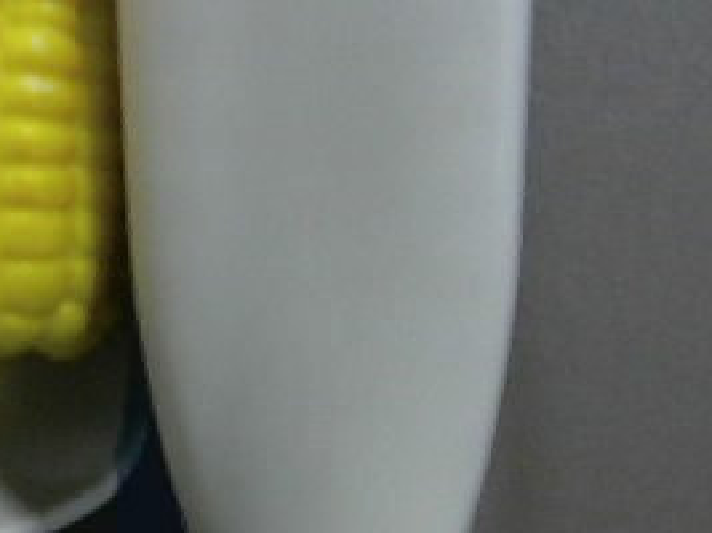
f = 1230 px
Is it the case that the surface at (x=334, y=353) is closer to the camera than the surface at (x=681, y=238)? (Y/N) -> Y
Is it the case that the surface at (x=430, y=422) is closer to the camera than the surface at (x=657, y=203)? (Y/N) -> Y
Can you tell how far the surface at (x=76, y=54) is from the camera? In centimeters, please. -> 12.9
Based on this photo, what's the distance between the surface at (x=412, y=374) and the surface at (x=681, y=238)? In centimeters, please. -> 8.4
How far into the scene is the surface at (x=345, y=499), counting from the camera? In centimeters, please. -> 12.1
